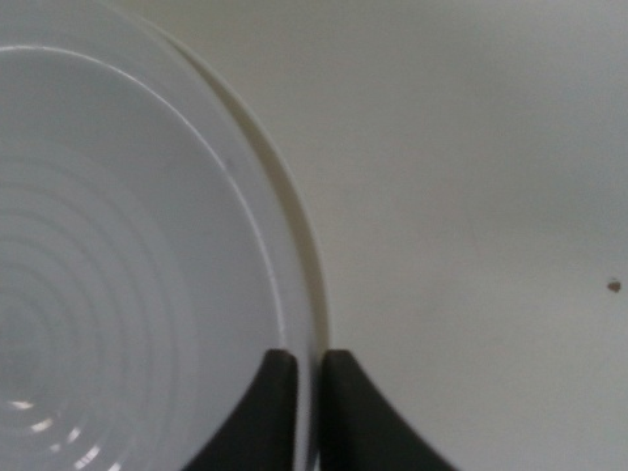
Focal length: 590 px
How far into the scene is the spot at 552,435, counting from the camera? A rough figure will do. 15 centimetres
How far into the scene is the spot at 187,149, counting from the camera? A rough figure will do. 15 centimetres
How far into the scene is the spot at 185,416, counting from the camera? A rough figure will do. 15 centimetres
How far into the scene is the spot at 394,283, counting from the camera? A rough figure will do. 16 centimetres
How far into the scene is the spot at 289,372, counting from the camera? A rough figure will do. 10 centimetres
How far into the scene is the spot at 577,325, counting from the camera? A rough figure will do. 15 centimetres
